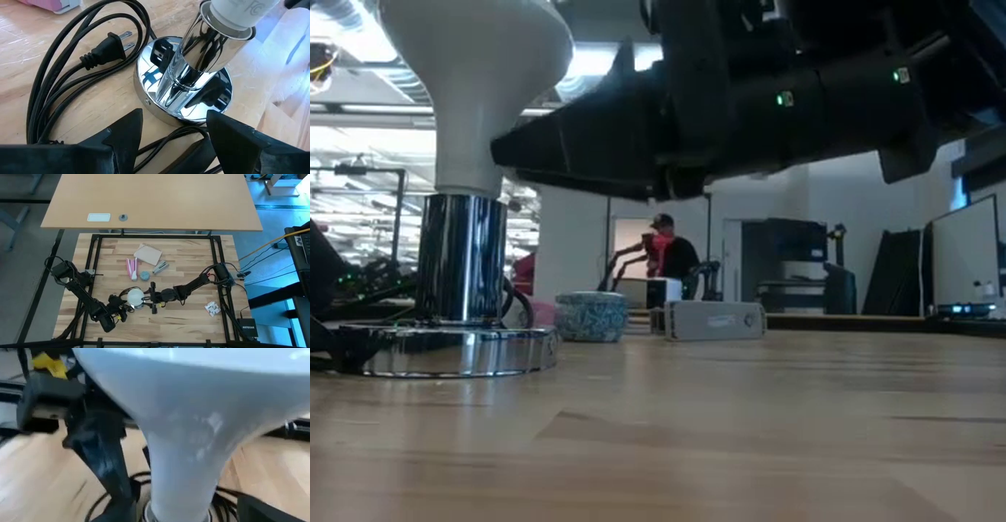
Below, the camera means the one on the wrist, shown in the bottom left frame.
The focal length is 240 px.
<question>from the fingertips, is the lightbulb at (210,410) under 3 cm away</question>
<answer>no</answer>
